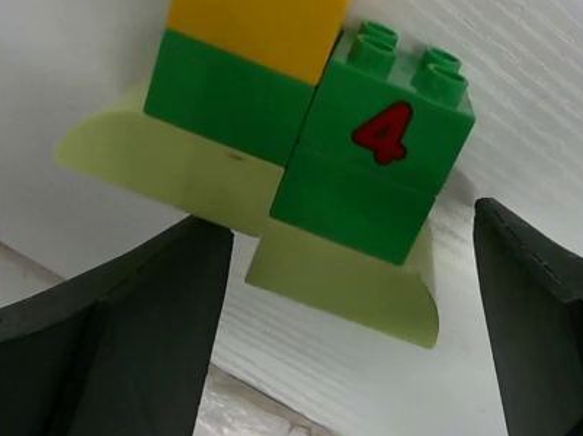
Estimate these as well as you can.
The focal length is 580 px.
If the dark green brick @ 332,199 is pushed straight away from the light green curved lego @ 131,150, which way does the dark green brick @ 332,199 slide in the image, right or left?

right

Looking from the camera, where would a wedge on the light green curved lego @ 131,150 stop it from drifting sideways into the dark green brick @ 332,199, right or left?

right

If a waterline drawn on the image rose steadily from its bottom edge, which of the light green curved lego @ 131,150 or the yellow brick @ 263,0 would it reach first?

the light green curved lego

